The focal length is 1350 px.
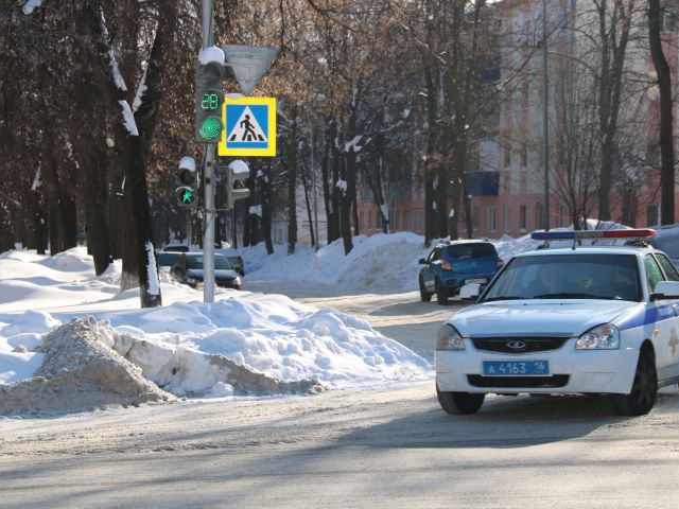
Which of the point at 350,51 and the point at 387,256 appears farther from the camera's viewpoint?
the point at 387,256

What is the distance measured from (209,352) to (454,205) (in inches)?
1443

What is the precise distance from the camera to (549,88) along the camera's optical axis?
47148 millimetres

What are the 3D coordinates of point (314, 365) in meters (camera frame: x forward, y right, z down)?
(15.21, -0.28, 1.25)

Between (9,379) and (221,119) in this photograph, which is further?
(221,119)

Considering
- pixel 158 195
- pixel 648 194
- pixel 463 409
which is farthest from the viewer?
pixel 648 194

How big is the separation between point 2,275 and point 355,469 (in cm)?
3031

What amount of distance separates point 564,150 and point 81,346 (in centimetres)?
2708

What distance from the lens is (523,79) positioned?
5184 cm

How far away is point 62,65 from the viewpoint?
21.4 meters

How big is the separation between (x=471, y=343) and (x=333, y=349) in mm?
5534

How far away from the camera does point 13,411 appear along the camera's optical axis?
12376 mm

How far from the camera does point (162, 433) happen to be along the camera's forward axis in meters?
10.7

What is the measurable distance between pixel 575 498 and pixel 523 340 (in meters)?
3.20

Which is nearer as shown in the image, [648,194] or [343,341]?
[343,341]

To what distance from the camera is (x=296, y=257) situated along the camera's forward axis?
2811 inches

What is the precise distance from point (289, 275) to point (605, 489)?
2351 inches

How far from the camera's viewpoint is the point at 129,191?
77.2ft

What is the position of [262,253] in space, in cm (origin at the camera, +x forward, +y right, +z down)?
(7915, -450, -3)

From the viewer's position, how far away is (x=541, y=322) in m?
10.4

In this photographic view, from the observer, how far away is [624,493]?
24.3 ft

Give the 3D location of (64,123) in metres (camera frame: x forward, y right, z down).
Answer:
(23.75, -4.83, -2.30)

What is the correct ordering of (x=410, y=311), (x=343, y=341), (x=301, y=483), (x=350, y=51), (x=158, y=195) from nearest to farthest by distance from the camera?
(x=301, y=483), (x=343, y=341), (x=350, y=51), (x=410, y=311), (x=158, y=195)
